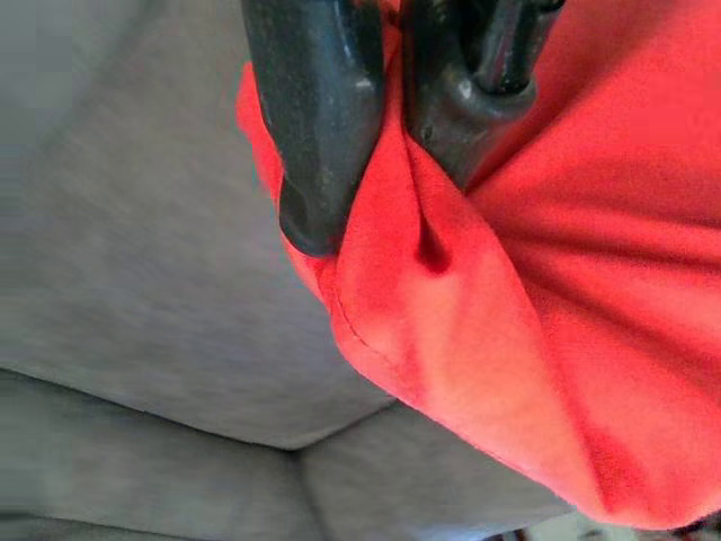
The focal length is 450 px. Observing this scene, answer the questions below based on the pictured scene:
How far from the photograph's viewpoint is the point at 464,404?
0.07 metres

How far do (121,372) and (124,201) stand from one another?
0.738 ft

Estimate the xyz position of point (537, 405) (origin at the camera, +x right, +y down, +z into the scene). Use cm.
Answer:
(2.7, 2.2, 7.0)

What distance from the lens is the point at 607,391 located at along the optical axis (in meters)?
0.08

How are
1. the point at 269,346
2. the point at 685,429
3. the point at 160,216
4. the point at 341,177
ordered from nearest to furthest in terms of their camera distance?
the point at 341,177, the point at 685,429, the point at 160,216, the point at 269,346

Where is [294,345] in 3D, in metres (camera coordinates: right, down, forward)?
(-0.072, 0.081, 0.465)

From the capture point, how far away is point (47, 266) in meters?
0.37

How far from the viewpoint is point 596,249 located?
9.4cm

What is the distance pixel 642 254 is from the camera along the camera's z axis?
0.303ft

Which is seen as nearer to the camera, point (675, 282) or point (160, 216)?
point (675, 282)

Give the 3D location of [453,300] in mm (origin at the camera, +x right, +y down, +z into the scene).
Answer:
(12, 5, 62)

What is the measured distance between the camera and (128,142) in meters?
0.31

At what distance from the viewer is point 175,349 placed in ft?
1.48

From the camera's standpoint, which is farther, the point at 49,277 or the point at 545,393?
the point at 49,277

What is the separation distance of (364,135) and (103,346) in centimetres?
47.1

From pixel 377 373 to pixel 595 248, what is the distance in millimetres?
56

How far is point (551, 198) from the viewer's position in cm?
9.7

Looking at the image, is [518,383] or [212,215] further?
[212,215]

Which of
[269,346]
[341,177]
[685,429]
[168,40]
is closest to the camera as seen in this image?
[341,177]

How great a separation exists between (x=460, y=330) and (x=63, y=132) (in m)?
0.34

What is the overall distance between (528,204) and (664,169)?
0.091 ft

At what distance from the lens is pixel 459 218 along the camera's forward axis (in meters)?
0.06

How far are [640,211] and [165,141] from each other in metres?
0.31
